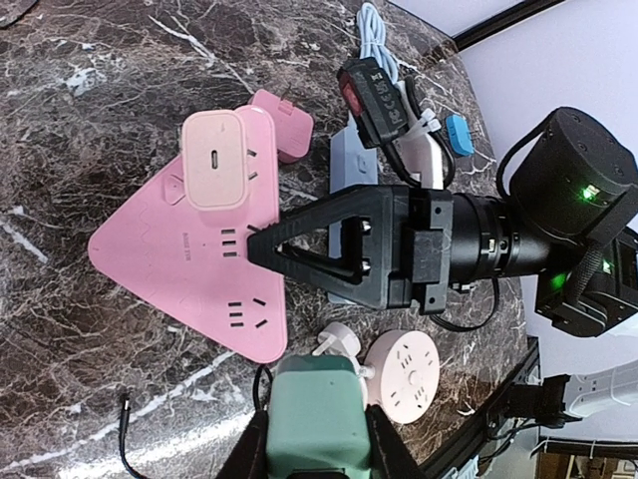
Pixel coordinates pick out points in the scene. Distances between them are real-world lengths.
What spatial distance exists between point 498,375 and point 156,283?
0.572 metres

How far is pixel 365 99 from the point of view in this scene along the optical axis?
0.176 meters

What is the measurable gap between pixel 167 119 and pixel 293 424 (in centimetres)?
25.0

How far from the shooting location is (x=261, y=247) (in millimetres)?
179

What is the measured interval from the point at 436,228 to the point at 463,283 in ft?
0.228

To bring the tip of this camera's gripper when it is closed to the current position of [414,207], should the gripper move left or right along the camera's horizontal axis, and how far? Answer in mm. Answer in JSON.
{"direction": "right", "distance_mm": 51}

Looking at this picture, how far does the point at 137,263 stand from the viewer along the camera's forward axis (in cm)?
17.6

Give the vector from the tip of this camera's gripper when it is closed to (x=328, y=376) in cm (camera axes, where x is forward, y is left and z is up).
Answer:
(0.3, -0.3, 1.4)

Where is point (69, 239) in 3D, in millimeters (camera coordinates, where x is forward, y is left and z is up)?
(193, 164, 0)

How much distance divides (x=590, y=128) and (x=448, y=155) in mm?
89

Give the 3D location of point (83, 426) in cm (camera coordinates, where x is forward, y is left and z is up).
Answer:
(17.4, 15.6, -12.7)

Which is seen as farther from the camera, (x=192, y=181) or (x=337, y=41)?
(x=337, y=41)

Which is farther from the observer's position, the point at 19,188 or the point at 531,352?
the point at 531,352

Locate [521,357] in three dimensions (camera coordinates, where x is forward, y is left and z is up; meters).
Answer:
(0.580, -0.432, -0.240)

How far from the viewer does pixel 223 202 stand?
0.140 m

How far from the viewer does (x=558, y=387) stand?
41.1 cm

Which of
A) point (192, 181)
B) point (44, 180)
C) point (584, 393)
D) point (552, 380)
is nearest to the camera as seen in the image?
point (192, 181)

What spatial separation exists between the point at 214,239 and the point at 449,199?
12.4 centimetres

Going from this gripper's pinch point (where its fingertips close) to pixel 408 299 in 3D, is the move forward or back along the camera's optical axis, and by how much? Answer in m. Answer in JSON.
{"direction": "forward", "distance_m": 0.083}

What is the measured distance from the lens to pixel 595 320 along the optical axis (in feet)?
0.561

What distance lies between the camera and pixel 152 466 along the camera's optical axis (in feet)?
0.639

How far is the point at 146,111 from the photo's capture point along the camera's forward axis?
23.7cm

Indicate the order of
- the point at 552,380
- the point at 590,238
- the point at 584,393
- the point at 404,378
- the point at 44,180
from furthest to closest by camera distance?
the point at 552,380 > the point at 584,393 > the point at 404,378 > the point at 44,180 > the point at 590,238

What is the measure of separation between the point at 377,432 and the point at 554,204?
15.1 centimetres

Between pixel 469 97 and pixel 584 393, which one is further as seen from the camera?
pixel 469 97

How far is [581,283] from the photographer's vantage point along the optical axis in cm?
16.9

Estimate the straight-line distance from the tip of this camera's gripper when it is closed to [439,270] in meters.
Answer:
0.099
